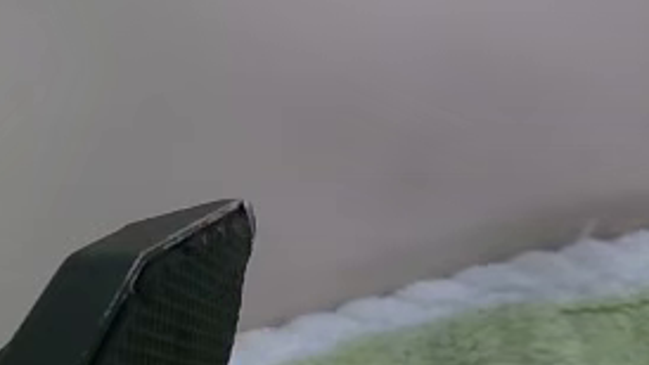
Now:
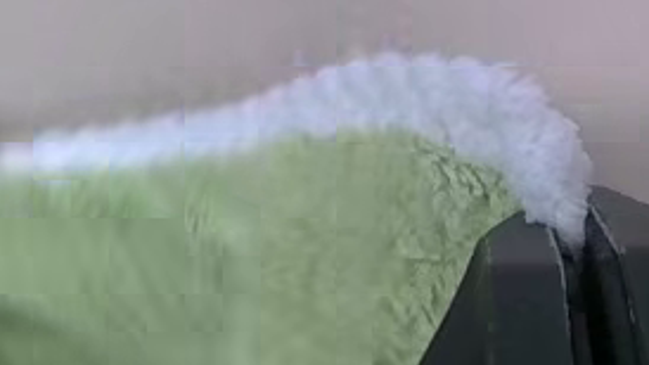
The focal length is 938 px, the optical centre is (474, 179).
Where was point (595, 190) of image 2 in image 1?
moved
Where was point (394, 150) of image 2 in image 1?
moved
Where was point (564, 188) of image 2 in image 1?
moved
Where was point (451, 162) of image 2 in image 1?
moved
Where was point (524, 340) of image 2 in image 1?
on the gripper
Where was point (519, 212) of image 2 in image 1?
moved
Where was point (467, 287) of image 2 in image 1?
on the gripper
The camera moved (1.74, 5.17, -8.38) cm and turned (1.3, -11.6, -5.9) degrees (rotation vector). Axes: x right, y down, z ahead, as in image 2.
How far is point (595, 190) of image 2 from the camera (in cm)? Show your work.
In image 1: it moved, so can't triangulate
Depth by eye ≈ 9.5 cm
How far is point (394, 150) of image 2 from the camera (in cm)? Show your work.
In image 1: it moved, so can't triangulate
Depth by eye ≈ 10.7 cm
